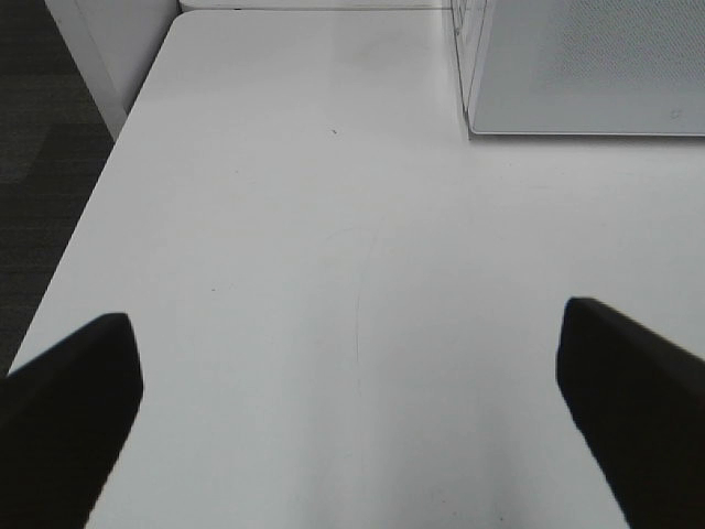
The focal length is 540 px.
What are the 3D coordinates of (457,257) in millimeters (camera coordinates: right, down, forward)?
(88, 14, 445)

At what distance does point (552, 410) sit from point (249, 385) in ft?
0.674

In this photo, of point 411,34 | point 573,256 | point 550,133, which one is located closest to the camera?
point 573,256

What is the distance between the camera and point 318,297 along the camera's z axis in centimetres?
42.6

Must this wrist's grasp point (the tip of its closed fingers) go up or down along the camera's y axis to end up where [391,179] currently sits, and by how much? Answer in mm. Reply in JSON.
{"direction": "up", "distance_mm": 88}

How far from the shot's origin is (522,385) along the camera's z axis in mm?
374

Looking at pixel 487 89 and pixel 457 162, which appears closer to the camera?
pixel 487 89

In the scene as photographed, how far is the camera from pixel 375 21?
678 mm

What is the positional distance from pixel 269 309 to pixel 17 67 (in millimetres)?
1976

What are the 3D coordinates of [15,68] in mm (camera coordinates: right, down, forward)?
(-1168, -598, 1917)

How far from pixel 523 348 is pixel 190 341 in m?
0.244

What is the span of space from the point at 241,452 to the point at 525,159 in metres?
0.356

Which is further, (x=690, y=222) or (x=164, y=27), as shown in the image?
(x=164, y=27)

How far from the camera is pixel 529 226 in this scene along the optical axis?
1.516ft

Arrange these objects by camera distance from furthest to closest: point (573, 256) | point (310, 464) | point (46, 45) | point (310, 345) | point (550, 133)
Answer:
point (46, 45)
point (550, 133)
point (573, 256)
point (310, 345)
point (310, 464)

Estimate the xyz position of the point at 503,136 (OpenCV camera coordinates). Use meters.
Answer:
(0.150, -0.102, 0.534)

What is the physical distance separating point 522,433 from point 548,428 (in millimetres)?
17

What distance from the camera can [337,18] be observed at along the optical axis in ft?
2.253

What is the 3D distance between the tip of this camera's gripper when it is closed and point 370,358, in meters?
0.276

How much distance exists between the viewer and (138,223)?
1.581ft

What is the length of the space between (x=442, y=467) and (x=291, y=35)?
0.523 metres

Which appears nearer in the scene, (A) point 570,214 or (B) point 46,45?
(A) point 570,214

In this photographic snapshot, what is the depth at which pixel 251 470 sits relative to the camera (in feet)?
1.135

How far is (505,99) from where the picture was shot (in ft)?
1.583

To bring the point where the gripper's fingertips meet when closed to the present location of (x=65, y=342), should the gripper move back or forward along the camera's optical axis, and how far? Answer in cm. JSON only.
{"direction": "back", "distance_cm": 1.8}

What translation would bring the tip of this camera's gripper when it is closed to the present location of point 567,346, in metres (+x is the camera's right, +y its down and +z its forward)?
(0.047, -0.009, -0.002)

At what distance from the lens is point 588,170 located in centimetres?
50.1
